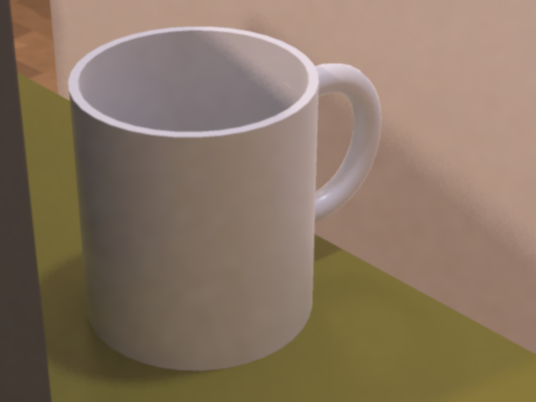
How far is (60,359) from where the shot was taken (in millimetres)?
418

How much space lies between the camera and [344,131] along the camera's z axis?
2.596 ft

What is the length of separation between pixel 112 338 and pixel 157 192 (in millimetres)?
64

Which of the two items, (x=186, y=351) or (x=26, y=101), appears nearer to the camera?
(x=186, y=351)

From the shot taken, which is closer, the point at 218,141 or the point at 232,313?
the point at 218,141

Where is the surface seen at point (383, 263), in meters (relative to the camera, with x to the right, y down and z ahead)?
(0.072, 0.039, 0.810)

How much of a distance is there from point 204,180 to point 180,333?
0.056m

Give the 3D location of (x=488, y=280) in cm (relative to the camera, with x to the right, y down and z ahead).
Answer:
(12.7, 4.6, 74.9)

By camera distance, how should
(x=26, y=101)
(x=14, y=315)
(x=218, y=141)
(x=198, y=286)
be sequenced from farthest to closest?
(x=26, y=101) → (x=198, y=286) → (x=218, y=141) → (x=14, y=315)

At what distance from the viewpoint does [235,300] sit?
0.403 m

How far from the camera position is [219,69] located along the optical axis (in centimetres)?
44.0

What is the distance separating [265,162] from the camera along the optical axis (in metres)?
0.382

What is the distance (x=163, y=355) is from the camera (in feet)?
1.353

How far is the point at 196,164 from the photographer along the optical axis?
1.229 ft

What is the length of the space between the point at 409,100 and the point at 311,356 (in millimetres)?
345

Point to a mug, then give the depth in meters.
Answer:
[206, 201], 0.382 meters

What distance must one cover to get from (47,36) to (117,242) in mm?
2171

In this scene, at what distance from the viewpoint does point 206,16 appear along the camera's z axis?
0.848 m
